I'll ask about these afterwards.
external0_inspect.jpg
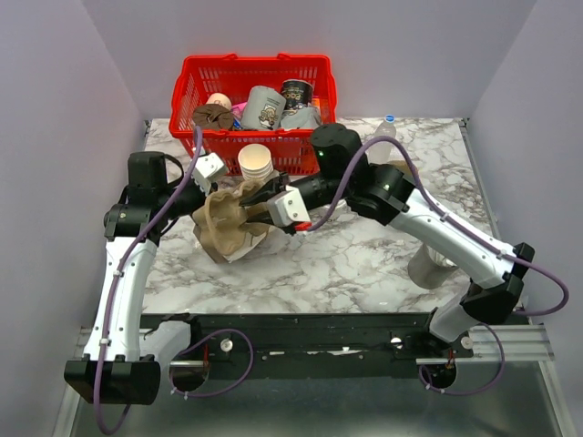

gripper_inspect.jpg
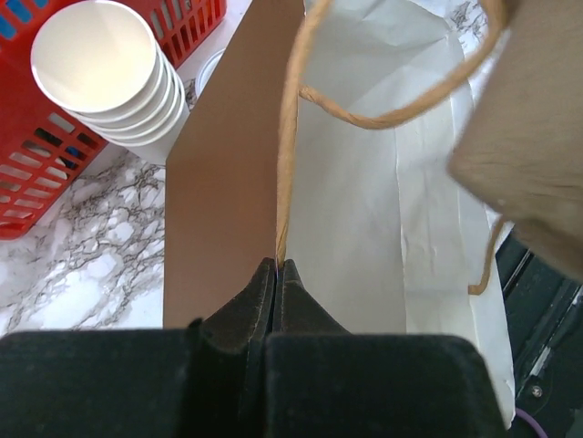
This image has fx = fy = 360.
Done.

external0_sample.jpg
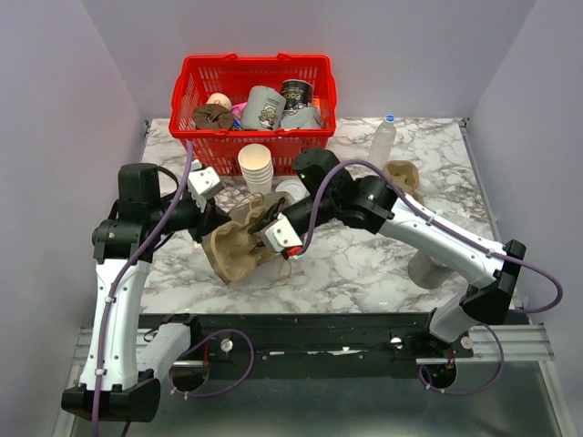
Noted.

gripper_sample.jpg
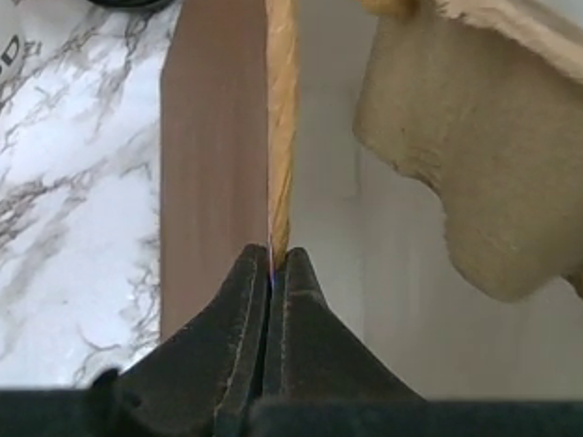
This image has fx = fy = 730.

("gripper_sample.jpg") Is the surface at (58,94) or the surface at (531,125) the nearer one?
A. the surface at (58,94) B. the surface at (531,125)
B
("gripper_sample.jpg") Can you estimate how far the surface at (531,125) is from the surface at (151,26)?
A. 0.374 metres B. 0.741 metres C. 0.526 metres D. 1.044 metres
A
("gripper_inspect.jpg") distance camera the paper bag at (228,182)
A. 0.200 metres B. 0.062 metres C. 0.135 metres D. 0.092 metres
A
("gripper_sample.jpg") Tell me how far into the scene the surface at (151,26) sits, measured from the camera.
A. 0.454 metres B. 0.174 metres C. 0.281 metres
A
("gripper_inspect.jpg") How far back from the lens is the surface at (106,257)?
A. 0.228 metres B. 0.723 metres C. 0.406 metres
C
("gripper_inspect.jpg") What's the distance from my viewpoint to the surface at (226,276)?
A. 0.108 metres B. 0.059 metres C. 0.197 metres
C
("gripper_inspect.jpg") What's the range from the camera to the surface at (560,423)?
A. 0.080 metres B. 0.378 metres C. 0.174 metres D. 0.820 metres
B
